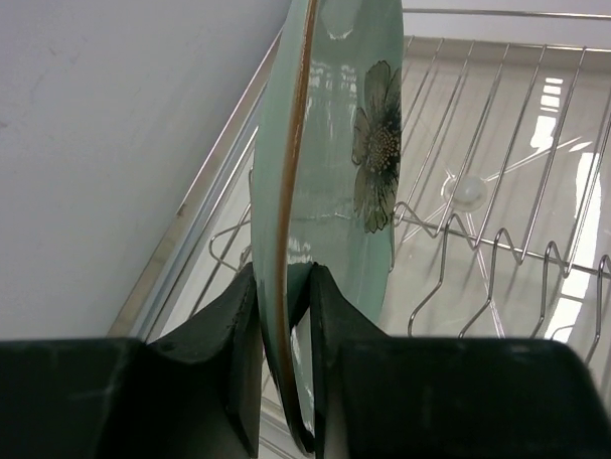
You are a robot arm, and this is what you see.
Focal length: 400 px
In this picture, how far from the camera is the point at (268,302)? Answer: Around 101 mm.
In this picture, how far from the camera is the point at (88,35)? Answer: Around 351 mm.
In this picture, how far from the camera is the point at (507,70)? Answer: Around 381 mm.
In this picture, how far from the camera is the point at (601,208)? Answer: Around 303 mm.
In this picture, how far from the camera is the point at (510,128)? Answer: Around 357 mm.
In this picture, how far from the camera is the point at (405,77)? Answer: Around 420 mm.
